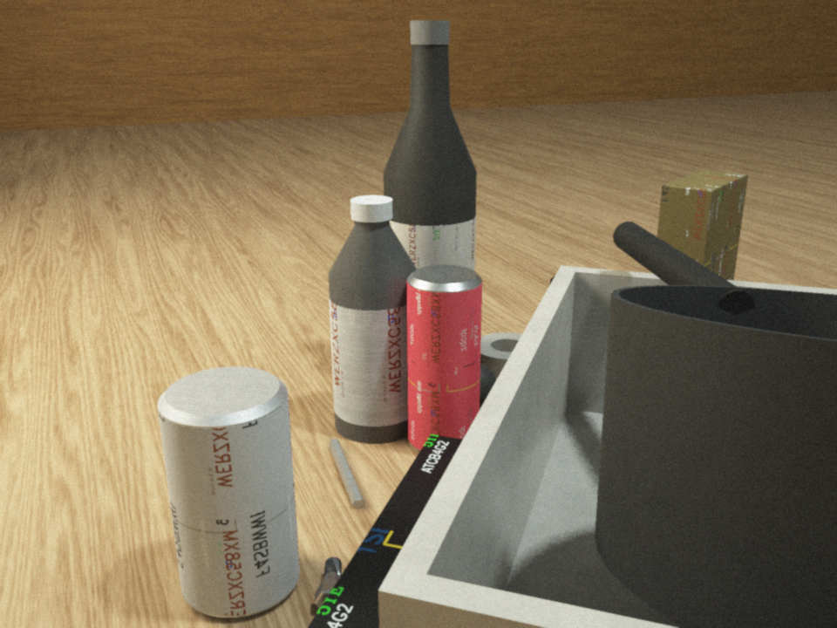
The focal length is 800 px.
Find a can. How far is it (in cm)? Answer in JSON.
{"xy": [231, 489], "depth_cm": 39.7}
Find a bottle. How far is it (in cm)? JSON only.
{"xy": [370, 327], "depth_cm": 57.2}
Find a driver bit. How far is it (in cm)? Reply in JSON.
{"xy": [346, 474], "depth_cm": 55.1}
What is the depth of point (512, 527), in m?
0.448
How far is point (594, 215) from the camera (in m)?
1.311
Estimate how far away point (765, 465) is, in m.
0.270
